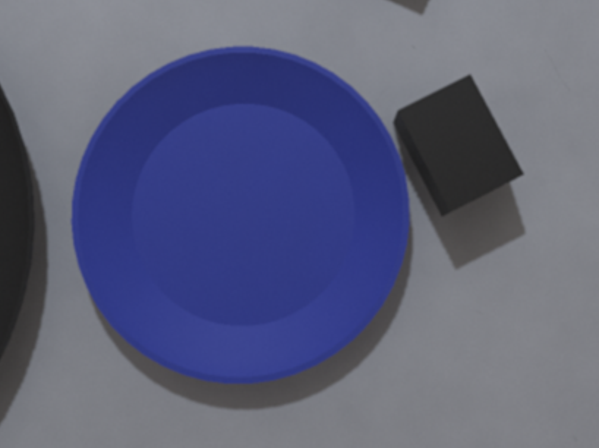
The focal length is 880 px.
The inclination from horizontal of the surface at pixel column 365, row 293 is 31 degrees.
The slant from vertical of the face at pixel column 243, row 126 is 90 degrees.
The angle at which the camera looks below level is 86 degrees.
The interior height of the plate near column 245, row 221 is 0.012m.
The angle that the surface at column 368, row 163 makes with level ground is 30 degrees.
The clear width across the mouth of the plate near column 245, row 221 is 0.134m.
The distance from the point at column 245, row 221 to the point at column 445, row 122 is 0.094m.
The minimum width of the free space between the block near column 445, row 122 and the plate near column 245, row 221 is 0.005m.
